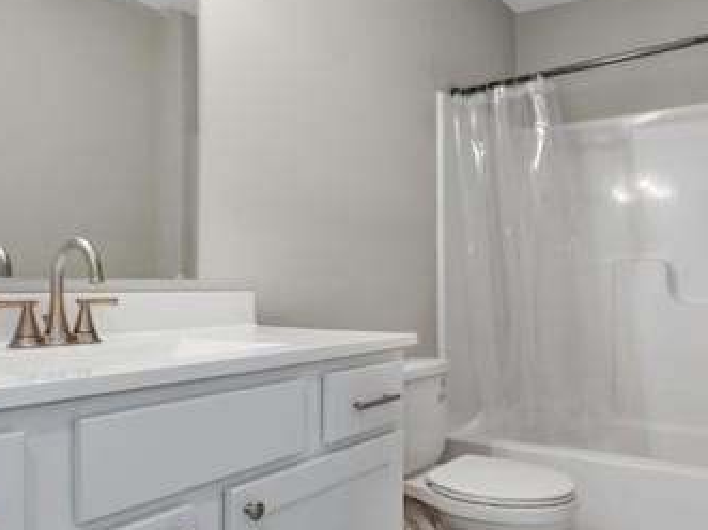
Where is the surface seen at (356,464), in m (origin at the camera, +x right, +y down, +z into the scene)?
(0.01, 0.39, 1.21)

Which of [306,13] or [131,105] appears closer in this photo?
[131,105]

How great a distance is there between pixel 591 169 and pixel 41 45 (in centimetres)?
212

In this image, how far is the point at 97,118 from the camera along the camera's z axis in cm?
148

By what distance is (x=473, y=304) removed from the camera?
2421 mm

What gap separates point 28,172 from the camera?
137 cm

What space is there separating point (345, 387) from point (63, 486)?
51cm

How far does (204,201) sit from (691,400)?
6.71ft

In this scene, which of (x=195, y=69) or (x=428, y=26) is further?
(x=428, y=26)

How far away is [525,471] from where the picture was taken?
1.76 metres

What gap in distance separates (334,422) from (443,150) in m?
1.54

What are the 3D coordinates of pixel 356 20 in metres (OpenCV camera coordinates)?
(0.02, -0.84, 2.11)

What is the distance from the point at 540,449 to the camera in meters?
2.03

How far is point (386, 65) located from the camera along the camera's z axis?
2229 millimetres

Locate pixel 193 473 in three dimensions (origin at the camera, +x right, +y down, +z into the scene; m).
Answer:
(-0.22, 0.30, 0.94)

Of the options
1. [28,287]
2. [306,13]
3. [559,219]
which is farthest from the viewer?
[559,219]

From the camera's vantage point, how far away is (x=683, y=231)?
95.0 inches

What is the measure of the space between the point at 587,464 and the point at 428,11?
5.97 feet

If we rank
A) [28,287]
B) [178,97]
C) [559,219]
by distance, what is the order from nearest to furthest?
[28,287]
[178,97]
[559,219]

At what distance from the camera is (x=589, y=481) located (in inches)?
75.6

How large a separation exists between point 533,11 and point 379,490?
8.70 feet

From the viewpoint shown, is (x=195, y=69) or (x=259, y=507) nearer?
(x=259, y=507)

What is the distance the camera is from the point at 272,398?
1056 millimetres
